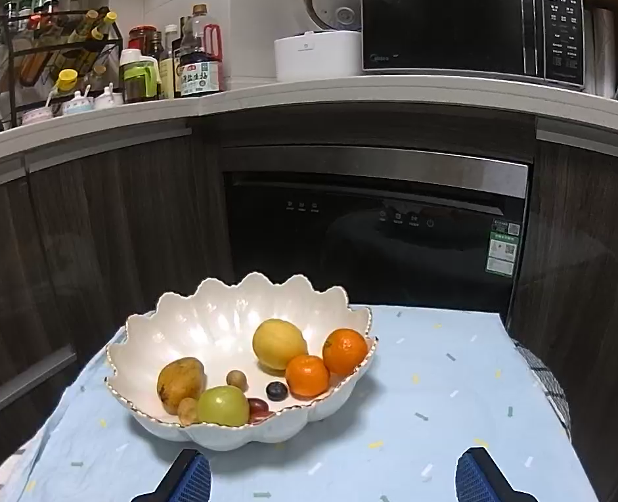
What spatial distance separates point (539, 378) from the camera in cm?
39.1

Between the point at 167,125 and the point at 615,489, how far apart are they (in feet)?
3.65

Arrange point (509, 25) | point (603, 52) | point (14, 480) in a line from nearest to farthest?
point (14, 480) → point (509, 25) → point (603, 52)

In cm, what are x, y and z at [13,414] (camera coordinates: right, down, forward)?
(-51.2, 23.9, 51.3)

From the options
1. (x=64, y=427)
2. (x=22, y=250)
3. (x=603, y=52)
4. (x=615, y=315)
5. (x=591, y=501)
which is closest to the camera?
(x=591, y=501)

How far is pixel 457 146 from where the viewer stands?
21.72 inches

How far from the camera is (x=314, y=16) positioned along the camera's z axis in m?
1.05

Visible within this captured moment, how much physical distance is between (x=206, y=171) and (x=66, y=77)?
464 mm

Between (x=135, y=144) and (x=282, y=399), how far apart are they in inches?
21.73

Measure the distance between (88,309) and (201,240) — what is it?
294 millimetres

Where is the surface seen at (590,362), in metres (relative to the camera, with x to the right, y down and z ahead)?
(0.438, 0.149, 0.502)

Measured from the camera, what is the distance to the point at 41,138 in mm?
514

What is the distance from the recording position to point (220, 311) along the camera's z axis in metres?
0.50

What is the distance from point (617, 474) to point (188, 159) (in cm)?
103.8

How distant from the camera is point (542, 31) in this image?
0.56 metres

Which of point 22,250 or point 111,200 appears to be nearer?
point 22,250

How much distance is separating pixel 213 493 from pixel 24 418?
0.49m

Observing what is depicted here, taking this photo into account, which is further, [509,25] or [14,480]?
[509,25]

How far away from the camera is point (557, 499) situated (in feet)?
0.77

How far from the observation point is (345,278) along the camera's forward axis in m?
0.73

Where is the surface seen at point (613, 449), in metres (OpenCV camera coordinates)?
(0.535, 0.312, 0.494)

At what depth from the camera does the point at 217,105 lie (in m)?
0.74
